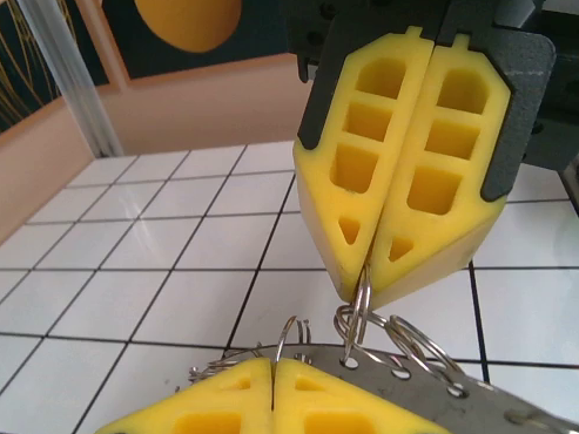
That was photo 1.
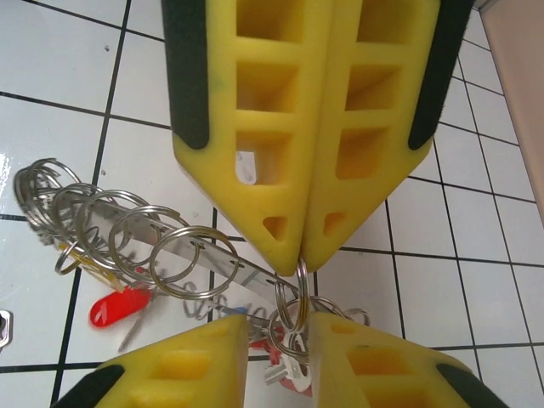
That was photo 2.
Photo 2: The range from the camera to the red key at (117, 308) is 0.238 m.
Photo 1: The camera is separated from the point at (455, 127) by 0.109 m.
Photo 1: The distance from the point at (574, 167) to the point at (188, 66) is 0.573 m.
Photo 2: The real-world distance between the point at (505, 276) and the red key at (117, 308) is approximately 0.455 m.
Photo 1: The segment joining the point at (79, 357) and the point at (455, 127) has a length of 0.414 m.
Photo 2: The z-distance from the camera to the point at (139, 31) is 0.331 m.
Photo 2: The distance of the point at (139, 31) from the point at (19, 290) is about 0.258 m.
